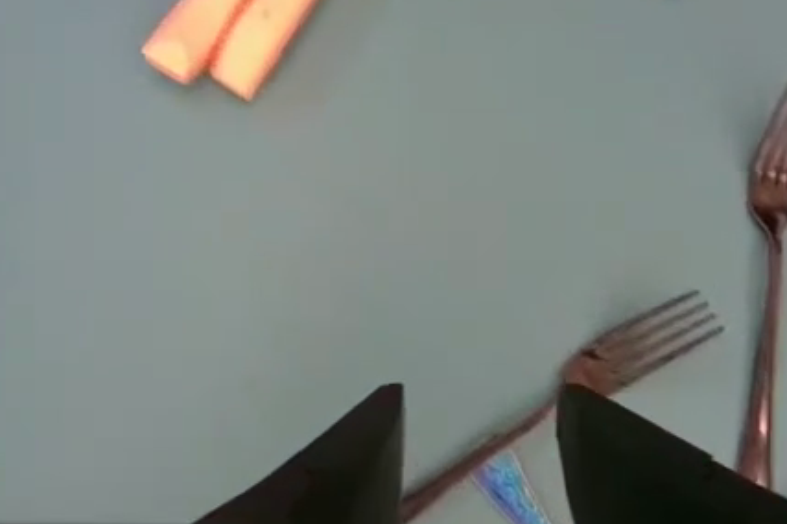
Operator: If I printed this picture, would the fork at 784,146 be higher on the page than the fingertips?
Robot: yes
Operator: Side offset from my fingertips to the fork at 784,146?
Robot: 0.160 m to the right
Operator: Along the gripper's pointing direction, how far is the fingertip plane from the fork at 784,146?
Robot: ~0.193 m
